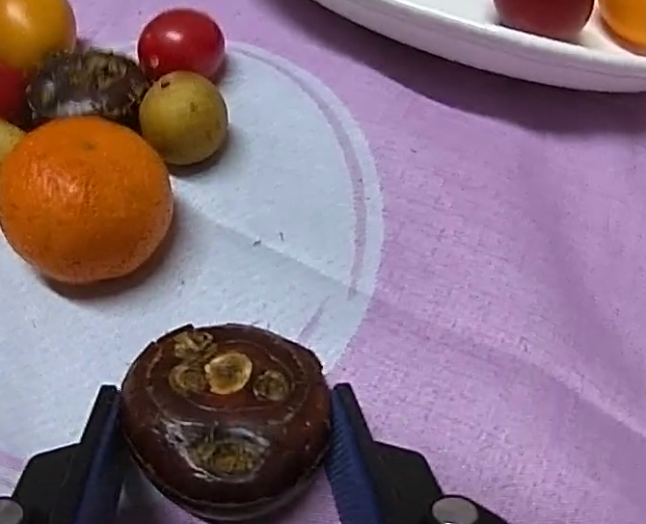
closer to camera: the white circle near 287,192 or the big orange near 84,197?
big orange
Which one's further back, the spot at 154,292 or the dark brown mangosteen near 225,422?
spot at 154,292
Tell me how far into the scene the spot at 234,387 sits, measured from the camera. Use cm. Leave out the unit.
11
Estimate the camera's range to the spot at 374,5. Use cm. Leave out the unit.
17
Compare the spot at 242,187 with the spot at 16,453: which one is closer to the camera?
spot at 16,453
Camera-to-spot at 200,297 range? Use cm. Leave out the unit.
14
